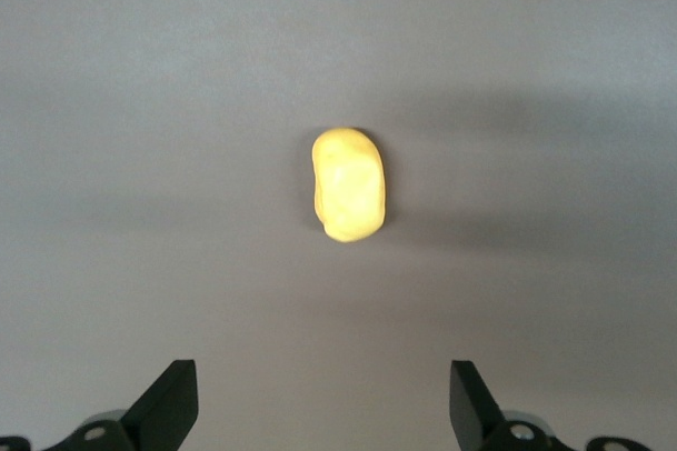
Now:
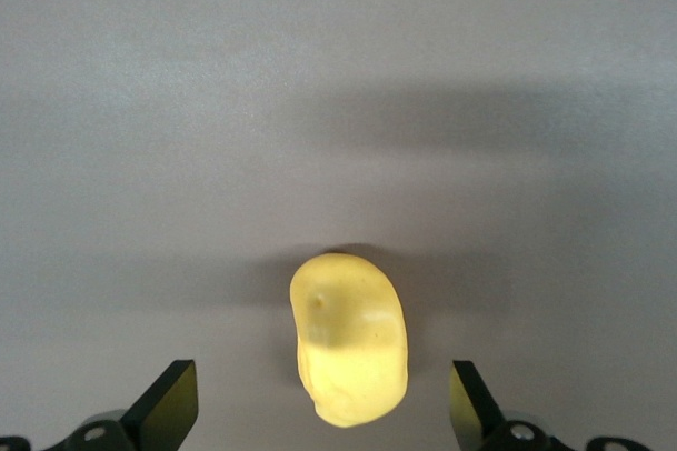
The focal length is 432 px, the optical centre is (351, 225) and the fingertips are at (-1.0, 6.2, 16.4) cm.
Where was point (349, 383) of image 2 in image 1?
[347, 204]
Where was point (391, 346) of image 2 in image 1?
[375, 184]
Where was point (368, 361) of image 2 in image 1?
[360, 192]
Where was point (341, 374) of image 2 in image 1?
[342, 198]
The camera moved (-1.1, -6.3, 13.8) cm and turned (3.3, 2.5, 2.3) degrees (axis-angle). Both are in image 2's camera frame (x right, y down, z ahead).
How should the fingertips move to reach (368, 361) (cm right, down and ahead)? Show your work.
Same point in image 1: (360, 192)
Lens distortion: small
Without the rotation = (360, 192) rotated by (-3.3, -2.5, -2.3) degrees = (340, 217)
Shift in y = 217 - 361 = -144 px
Pixels from centre = 217 - 225 = -8 px
Depth = (focal length · move down - pixels from centre · move ahead) / shift = (432 · (-6.3) - (-8) · 13.8) / (-144) = (-2721.6 - (-110.4)) / (-144) = -2611.2 / (-144) = 18.1 cm
Right of the camera = (x - centre x) · depth / focal length = (368 - 351) · 18.1 / 432 = 0.7 cm
Down from the camera = (y - centre y) · depth / focal length = (361 - 225) · 18.1 / 432 = 5.7 cm
Offset = (right, down, depth) - fingertips = (0.7, 5.7, 18.1) - (-1.0, 6.2, 16.4) = (1.7, -0.5, 1.7) cm
Between the fingers? no
